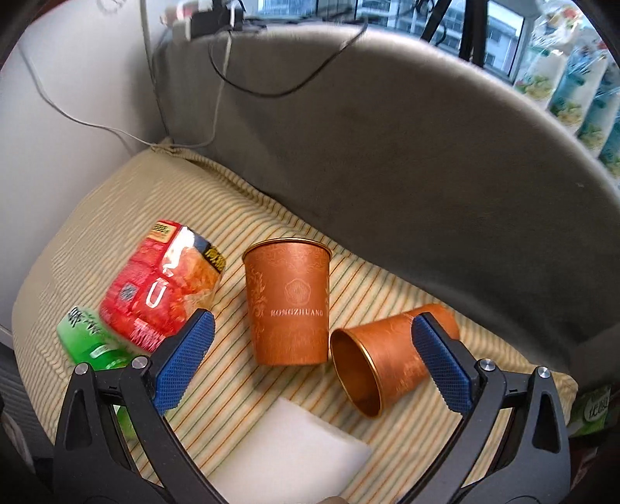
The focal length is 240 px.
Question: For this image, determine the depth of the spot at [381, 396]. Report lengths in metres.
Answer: Maybe 0.109 metres.

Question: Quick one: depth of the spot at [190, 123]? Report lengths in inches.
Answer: About 12.3 inches.

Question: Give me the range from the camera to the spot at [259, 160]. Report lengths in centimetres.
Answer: About 28.0 centimetres.

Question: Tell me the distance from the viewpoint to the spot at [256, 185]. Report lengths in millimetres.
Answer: That's 302 millimetres.

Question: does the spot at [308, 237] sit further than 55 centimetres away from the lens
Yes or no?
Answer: no

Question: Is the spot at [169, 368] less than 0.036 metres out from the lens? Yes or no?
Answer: no

